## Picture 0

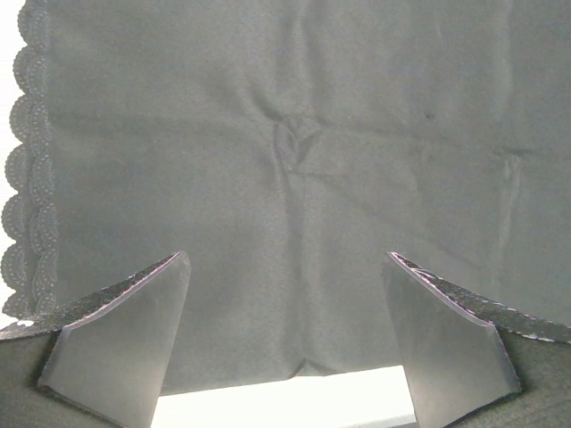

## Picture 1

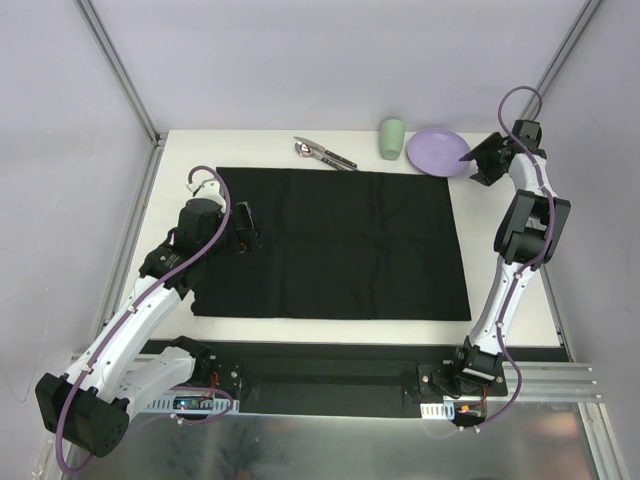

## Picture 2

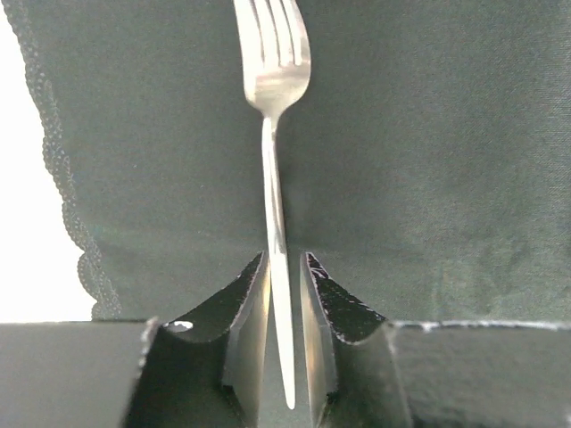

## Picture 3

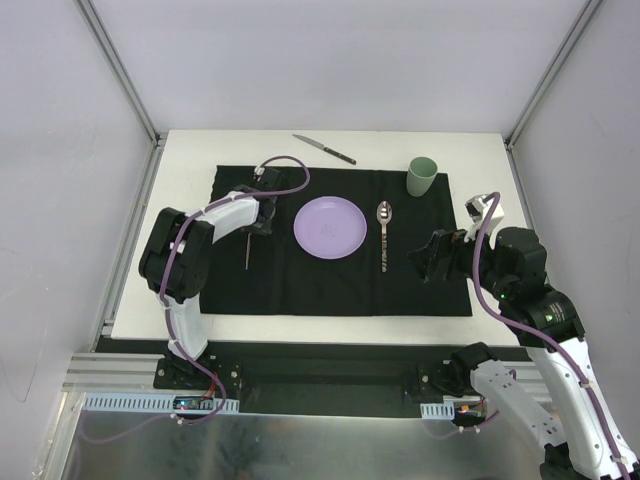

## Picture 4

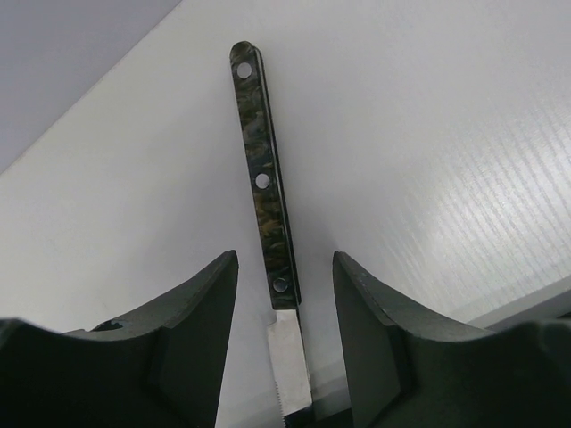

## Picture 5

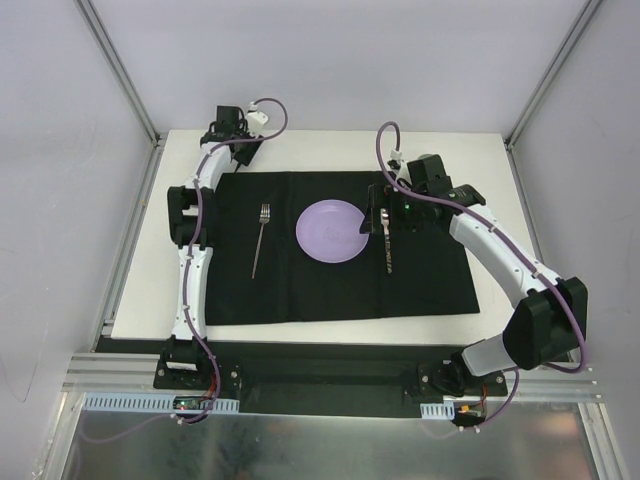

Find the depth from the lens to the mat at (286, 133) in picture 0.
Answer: 0.325 metres.
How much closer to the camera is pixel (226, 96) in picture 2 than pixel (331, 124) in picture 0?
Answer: 0.197 metres.
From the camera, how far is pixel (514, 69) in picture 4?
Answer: 0.123 metres.
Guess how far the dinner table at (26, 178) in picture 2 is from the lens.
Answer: 0.206 metres.
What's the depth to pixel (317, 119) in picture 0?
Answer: 0.334 metres.
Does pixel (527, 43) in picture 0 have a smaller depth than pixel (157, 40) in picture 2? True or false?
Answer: False.
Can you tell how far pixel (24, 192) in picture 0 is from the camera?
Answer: 0.264 metres.
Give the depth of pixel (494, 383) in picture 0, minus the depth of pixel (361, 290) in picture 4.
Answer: -0.032 metres.
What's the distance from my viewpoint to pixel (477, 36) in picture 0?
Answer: 0.392 metres.
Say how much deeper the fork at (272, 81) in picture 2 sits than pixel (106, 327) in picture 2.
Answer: 0.091 metres.
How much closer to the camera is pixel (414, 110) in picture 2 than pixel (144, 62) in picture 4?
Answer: 0.046 metres.
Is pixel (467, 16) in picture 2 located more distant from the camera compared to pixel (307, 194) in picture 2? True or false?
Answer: False.
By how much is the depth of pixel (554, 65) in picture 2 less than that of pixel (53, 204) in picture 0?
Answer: 0.166 metres.
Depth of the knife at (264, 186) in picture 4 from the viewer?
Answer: 0.149 metres.
